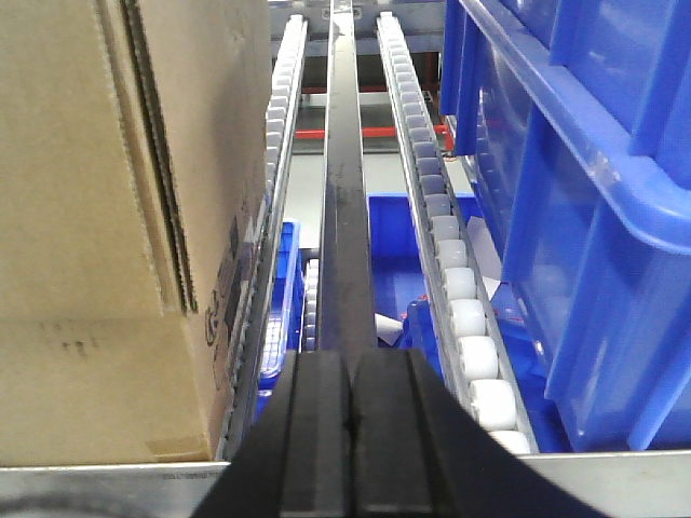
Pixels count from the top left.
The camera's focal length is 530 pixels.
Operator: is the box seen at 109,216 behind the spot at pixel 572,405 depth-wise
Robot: nope
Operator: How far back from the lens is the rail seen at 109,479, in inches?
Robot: approximately 10.6 inches
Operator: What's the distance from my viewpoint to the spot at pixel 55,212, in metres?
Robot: approximately 0.176 metres
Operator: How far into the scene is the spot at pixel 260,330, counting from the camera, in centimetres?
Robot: approximately 38.2 centimetres
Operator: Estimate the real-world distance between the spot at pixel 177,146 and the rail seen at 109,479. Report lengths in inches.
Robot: approximately 6.9 inches
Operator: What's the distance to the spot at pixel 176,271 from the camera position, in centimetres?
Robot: approximately 20.7 centimetres
